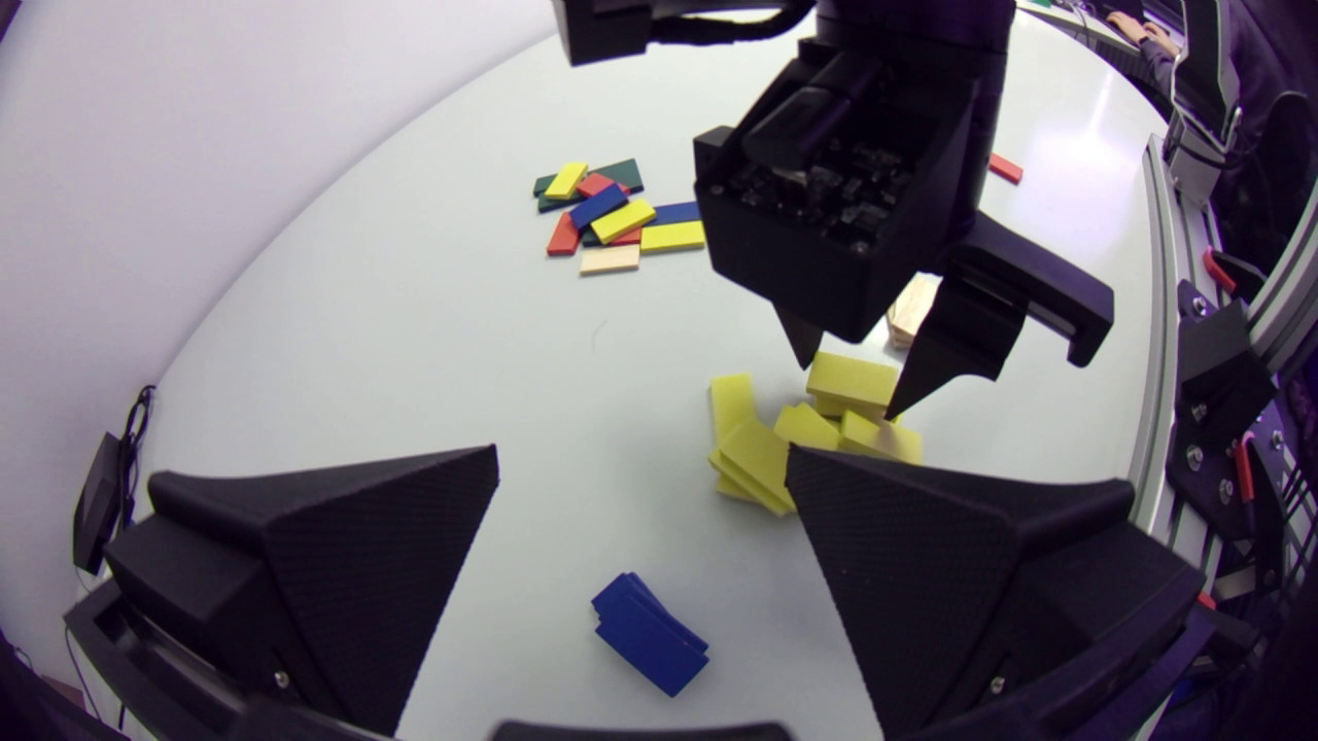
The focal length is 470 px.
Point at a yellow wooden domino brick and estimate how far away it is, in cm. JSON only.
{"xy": [633, 214], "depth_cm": 31.6}
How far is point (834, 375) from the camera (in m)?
0.205
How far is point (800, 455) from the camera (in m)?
0.103
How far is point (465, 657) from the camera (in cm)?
18.3
